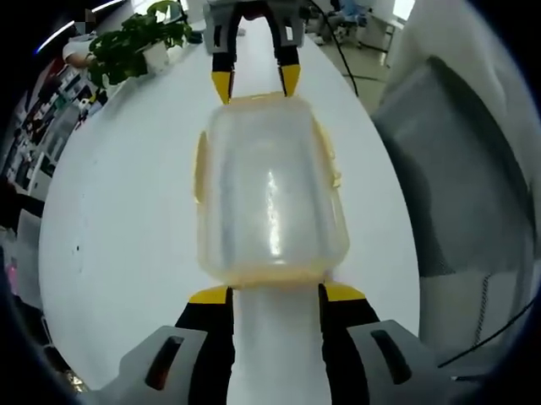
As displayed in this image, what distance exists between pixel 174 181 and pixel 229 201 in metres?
0.102

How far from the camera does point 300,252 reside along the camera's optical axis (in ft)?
0.556

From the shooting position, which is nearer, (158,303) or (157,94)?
(158,303)

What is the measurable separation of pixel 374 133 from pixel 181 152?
303mm

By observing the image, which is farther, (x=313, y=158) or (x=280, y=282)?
(x=313, y=158)

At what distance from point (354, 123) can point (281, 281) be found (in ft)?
0.828

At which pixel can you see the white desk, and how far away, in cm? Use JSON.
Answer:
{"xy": [127, 244], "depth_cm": 19.1}

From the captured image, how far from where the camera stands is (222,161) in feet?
0.722

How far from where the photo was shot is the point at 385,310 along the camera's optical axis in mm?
154

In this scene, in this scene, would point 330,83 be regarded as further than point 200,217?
Yes

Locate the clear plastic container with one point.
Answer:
(270, 190)

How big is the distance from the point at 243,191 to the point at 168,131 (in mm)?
207

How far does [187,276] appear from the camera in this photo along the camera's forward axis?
177 millimetres

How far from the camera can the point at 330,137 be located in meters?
0.237

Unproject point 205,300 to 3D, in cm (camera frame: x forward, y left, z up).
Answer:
(8.0, 3.7, -5.2)

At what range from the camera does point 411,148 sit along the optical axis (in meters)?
0.212

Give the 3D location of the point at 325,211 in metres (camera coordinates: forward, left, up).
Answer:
(0.185, -0.052, -0.009)

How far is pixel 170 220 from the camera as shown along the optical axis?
0.202m

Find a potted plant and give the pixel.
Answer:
(135, 38)

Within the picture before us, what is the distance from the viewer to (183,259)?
18.5cm
